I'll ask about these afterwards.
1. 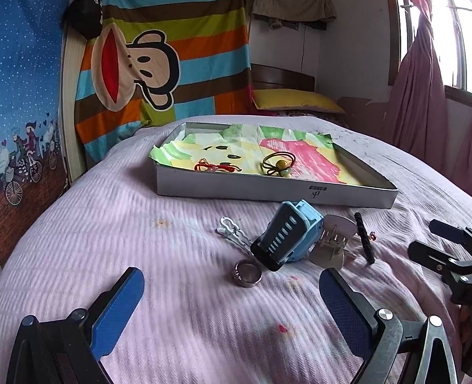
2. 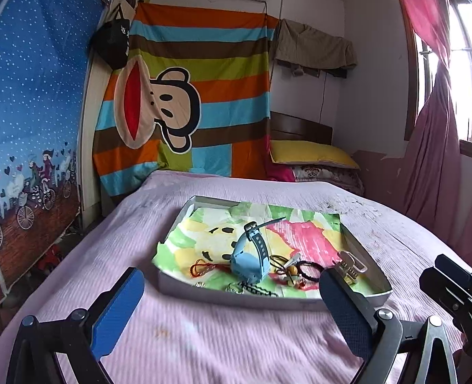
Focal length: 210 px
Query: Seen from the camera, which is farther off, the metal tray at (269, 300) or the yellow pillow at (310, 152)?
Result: The yellow pillow
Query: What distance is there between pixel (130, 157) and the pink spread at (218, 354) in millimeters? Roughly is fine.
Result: 1290 millimetres
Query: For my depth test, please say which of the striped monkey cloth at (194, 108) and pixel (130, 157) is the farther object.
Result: The striped monkey cloth at (194, 108)
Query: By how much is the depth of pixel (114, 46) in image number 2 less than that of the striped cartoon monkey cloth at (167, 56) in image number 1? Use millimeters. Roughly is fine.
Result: 462 millimetres
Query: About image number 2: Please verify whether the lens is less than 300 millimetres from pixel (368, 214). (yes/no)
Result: No
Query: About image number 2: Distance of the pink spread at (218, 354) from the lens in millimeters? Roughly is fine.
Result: 161 millimetres
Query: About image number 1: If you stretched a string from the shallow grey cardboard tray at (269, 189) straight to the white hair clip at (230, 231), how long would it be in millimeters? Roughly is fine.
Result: 75 millimetres
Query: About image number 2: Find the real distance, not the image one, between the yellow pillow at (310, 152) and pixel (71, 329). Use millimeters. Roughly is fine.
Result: 1483 millimetres
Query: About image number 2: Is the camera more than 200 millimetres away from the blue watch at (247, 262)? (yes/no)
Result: Yes
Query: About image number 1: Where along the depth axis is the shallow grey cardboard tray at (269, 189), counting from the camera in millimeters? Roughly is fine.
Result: 230 millimetres
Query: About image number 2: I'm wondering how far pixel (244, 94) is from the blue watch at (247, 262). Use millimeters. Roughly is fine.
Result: 1543 millimetres
